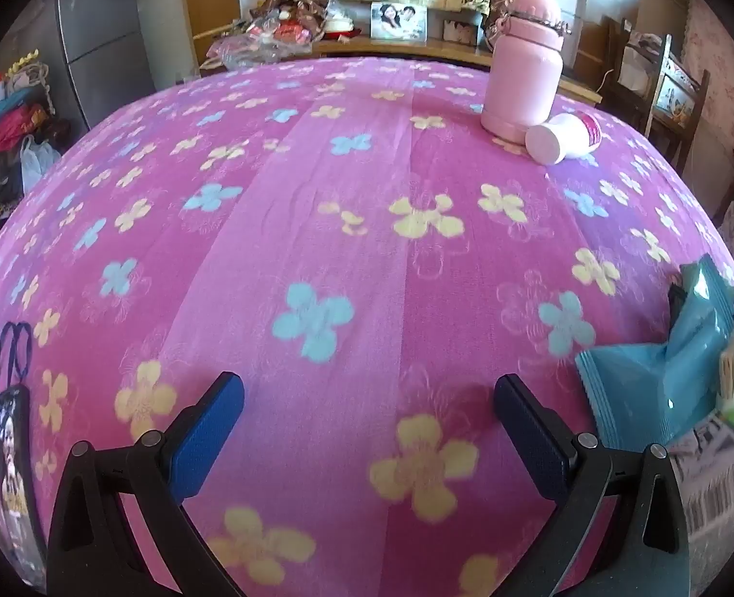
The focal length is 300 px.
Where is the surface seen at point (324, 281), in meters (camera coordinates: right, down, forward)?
(-0.021, -0.008, 0.144)

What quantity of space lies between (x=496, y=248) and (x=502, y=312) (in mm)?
43

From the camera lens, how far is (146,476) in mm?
48

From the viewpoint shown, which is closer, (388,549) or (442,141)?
(388,549)

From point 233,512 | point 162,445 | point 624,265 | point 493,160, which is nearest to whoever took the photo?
point 162,445

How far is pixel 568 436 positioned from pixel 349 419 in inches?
3.06

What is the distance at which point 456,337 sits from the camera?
12.6 centimetres

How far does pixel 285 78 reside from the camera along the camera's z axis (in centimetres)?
38.2

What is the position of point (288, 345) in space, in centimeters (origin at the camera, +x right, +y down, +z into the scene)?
(-3.4, 2.0, 12.5)

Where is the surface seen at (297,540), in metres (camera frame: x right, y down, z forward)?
(-0.026, 0.088, 0.079)

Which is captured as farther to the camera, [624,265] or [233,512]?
[624,265]

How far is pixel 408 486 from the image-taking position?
9.2 centimetres

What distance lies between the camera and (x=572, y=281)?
143 mm

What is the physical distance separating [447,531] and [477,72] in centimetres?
67.8

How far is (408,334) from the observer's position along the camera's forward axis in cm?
12.8

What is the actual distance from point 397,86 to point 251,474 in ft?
1.43

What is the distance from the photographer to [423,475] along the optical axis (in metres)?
0.09

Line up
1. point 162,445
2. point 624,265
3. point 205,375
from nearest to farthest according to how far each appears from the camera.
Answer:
point 162,445 < point 205,375 < point 624,265

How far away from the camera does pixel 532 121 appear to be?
209mm

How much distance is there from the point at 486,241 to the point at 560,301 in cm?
5.4

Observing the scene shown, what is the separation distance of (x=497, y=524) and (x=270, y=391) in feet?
0.35

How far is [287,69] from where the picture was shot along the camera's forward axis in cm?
42.9

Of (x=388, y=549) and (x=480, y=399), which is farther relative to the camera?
(x=480, y=399)
